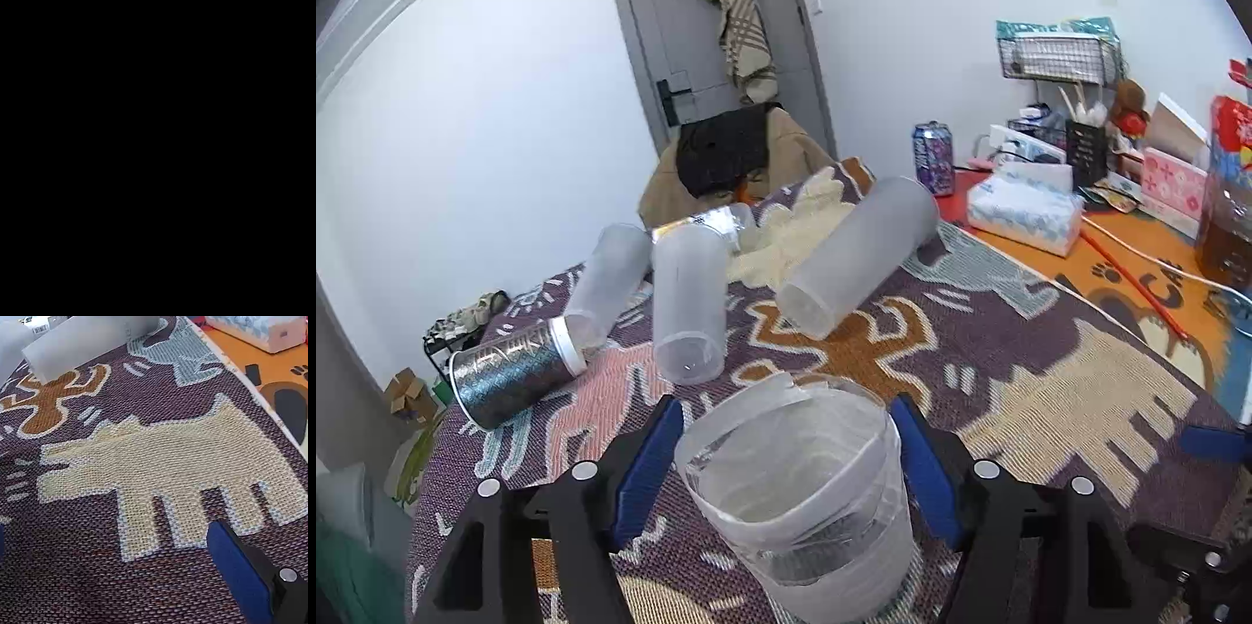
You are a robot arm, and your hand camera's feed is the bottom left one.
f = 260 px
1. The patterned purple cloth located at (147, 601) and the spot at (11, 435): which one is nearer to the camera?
The patterned purple cloth located at (147, 601)
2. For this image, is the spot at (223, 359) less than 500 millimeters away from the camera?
Yes
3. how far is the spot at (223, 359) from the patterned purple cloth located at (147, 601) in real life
259 millimeters
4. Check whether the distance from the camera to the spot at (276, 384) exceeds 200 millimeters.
Yes
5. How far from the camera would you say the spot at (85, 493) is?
182 millimeters
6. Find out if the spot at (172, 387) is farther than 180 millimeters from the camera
Yes
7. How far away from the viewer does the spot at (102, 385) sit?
278 millimeters
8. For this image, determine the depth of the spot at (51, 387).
299 millimeters
